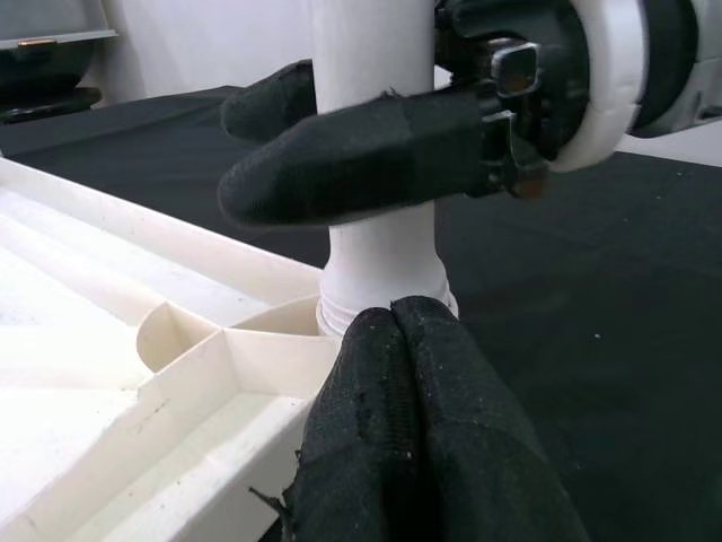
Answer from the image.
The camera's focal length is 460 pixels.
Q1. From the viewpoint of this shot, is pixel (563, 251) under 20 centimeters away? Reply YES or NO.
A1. NO

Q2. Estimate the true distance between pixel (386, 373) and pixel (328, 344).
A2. 63 millimeters

